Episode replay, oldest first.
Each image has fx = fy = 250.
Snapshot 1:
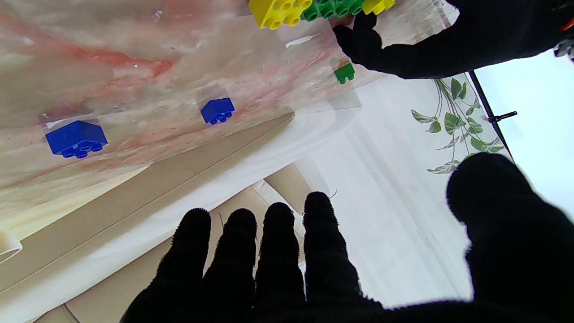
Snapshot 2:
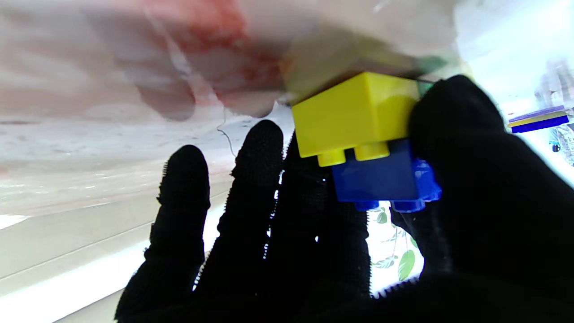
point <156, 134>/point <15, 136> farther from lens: point <156, 134>
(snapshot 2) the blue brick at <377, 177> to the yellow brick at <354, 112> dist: 1 inch
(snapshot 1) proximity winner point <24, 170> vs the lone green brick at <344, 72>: point <24, 170>
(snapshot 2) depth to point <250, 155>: 4 inches
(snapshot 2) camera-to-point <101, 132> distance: 3 inches
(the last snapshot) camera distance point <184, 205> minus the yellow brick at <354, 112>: 1 inch
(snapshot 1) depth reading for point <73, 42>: 5 inches
